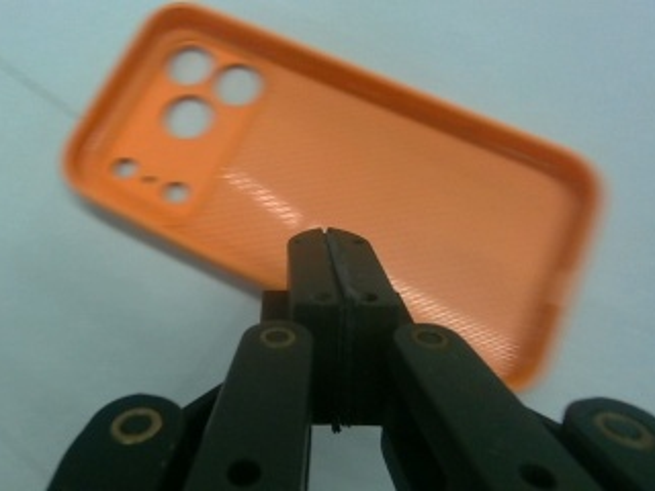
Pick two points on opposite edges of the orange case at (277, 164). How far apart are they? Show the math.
Physical size ~ 16.4 cm
Endpoints: (101, 94), (571, 281)
Apparent size = sqrt((571 - 101)**2 + (281 - 94)**2) = 506 px
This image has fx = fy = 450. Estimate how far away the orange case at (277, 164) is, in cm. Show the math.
Depth = focal length * physical size / apparent size = 450 * 16.4 / 506 = 14.6 cm
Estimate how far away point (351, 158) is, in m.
0.145
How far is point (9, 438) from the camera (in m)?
0.133
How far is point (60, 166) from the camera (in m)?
0.155
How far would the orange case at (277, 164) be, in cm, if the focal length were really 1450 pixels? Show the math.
Depth = focal length * physical size / apparent size = 1450 * 16.4 / 506 = 47.0 cm
